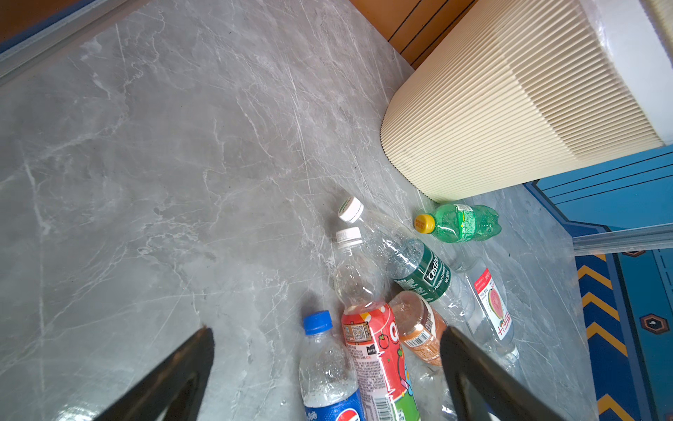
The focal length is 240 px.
1. The small green bottle seen at (459,222) is where the blue-capped bottle seen at (328,376) has to end up. Which way does it move, left or right?
(A) left
(B) right
(B)
2. To drag the blue-capped bottle seen at (328,376) across to the small green bottle seen at (459,222), does it go up or down in the image?
(A) up
(B) down
(A)
3. Relative to the small green bottle seen at (459,222), is the blue-capped bottle seen at (328,376) farther from or closer to the camera?
(A) farther
(B) closer
(B)
